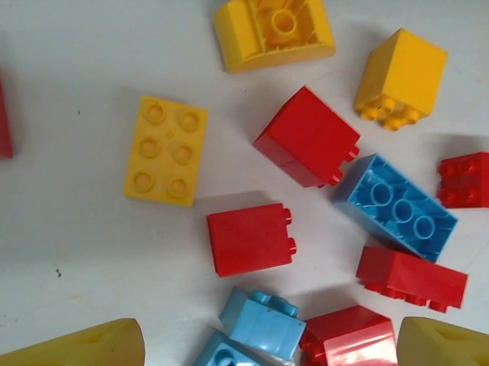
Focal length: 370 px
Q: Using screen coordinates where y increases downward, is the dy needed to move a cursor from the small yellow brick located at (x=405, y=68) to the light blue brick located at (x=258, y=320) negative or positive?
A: Positive.
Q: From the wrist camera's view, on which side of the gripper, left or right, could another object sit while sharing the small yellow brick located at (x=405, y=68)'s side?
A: Right.
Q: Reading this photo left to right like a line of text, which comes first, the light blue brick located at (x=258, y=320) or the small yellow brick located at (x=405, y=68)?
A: The light blue brick.
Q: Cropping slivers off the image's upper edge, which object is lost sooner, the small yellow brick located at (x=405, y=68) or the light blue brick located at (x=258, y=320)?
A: The small yellow brick.
